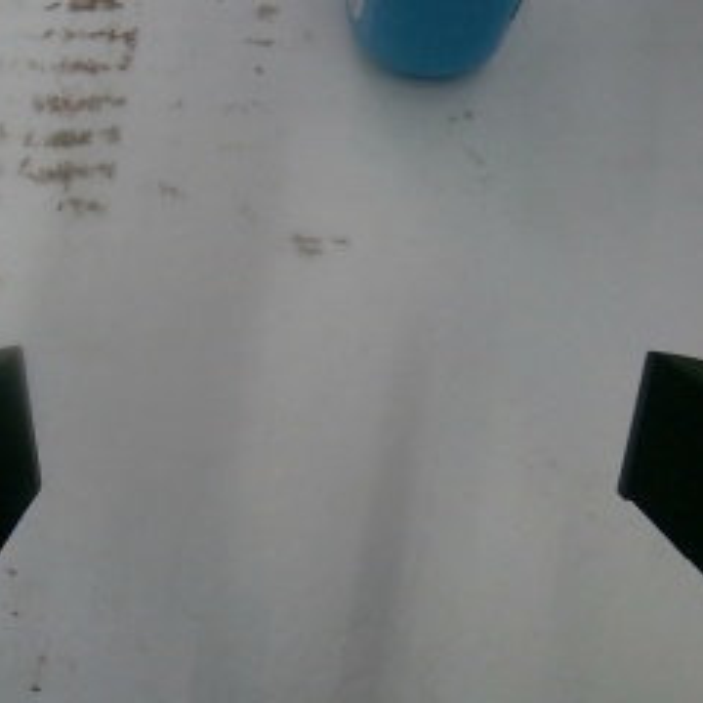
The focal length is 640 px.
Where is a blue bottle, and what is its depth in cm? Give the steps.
Location: (429, 36)
Edge pixels: (358, 39), (499, 39)
Size in pixels = 499 − 358 = 141 px
Actual size ≈ 3.8 cm
Depth = focal length × actual size ÷ size in pixels = 640 × 3.8 ÷ 141 = 17.2 cm
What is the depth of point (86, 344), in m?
0.187
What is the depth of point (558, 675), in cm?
16.7
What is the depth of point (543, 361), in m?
0.177
